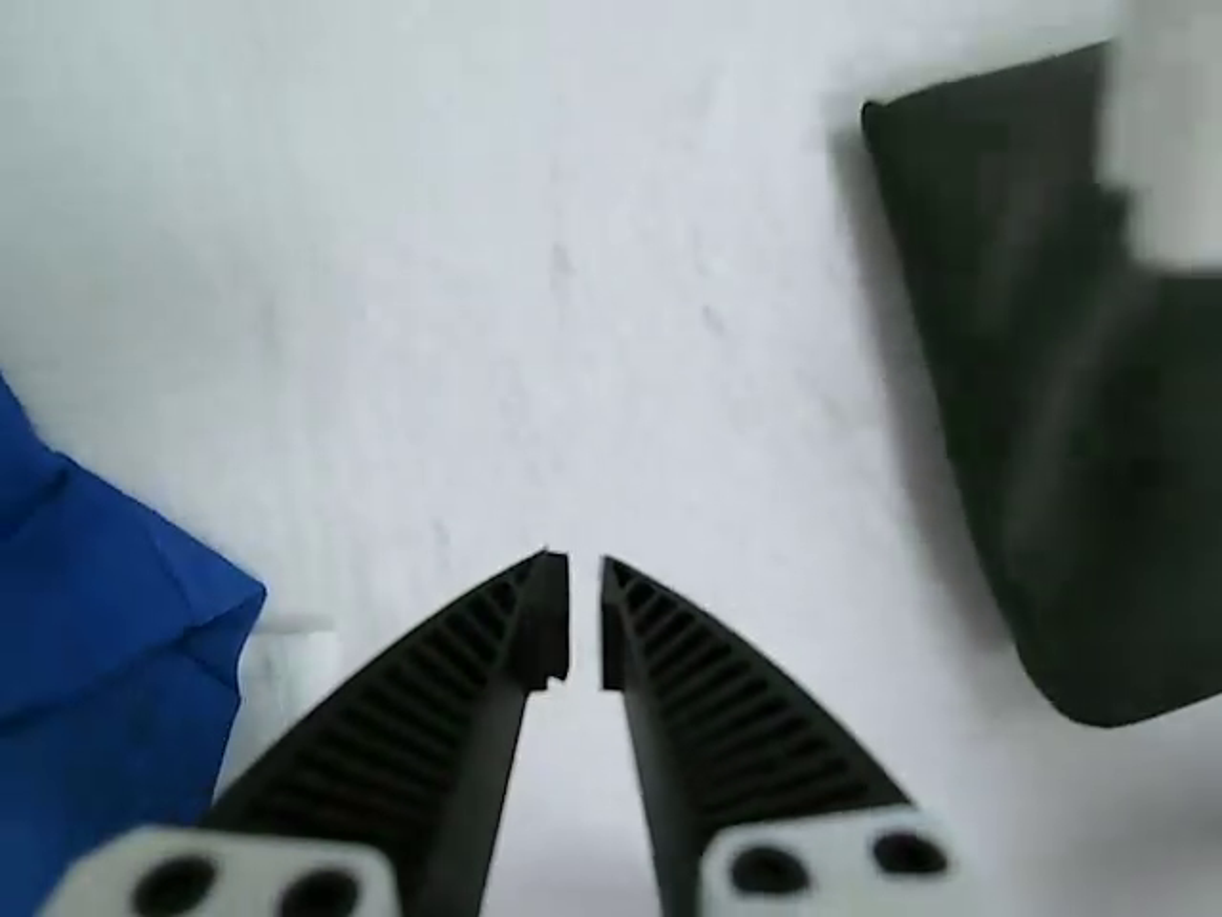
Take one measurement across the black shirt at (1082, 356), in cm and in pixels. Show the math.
Physical size ≈ 16.7 cm
Endpoints: (1007, 70), (1176, 709)
Size in the image = √((1176 − 1007)² + (709 − 70)²) = 661 px
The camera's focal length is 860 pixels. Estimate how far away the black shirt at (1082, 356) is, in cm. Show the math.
Distance from the camera = focal length × physical size / size in the image = 860 × 16.7 / 661 = 21.7 cm
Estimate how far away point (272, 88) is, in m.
0.212
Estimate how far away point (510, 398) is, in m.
0.227
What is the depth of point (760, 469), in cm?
22.8
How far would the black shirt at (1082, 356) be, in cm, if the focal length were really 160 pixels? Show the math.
Distance from the camera = focal length × physical size / size in the image = 160 × 16.7 / 661 = 4.0 cm
